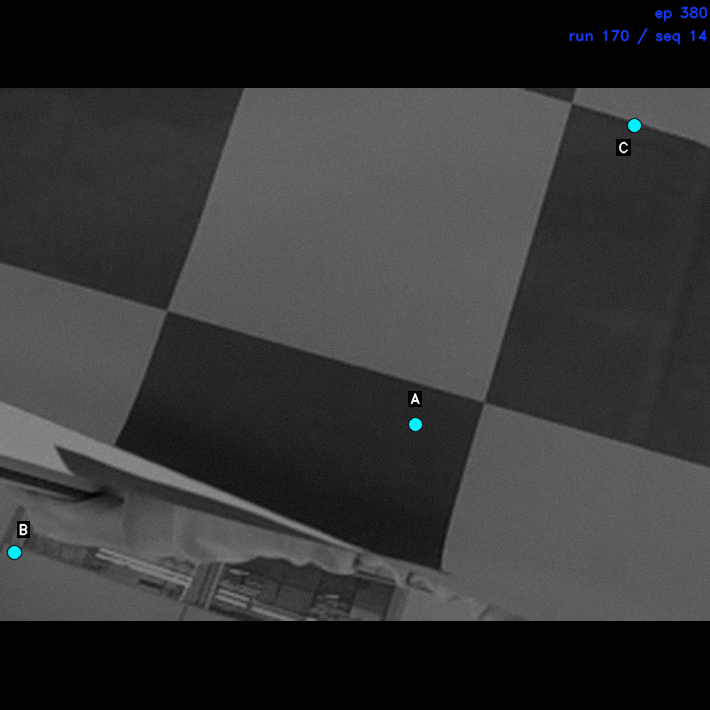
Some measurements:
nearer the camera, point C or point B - point C
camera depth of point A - 19.0 inches
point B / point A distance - 203.2 inches
